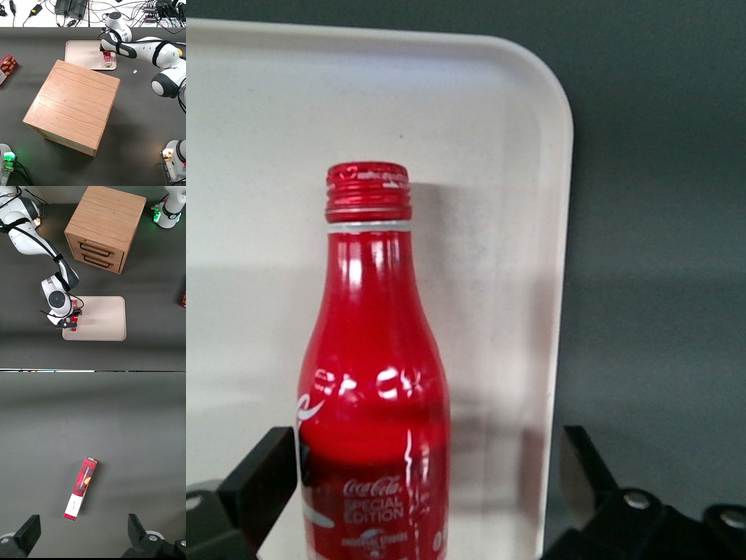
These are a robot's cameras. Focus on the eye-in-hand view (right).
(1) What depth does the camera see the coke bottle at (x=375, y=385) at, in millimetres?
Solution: It's 135 millimetres away.
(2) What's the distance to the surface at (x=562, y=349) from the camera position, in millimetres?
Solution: That's 194 millimetres.
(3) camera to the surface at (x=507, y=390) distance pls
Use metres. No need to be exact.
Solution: I'd estimate 0.19 metres.
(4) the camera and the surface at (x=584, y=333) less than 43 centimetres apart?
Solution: yes
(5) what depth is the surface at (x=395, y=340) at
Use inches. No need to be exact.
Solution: Roughly 6 inches from the viewpoint.
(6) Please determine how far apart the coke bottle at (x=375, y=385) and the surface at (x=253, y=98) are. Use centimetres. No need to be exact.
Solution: Roughly 13 centimetres.
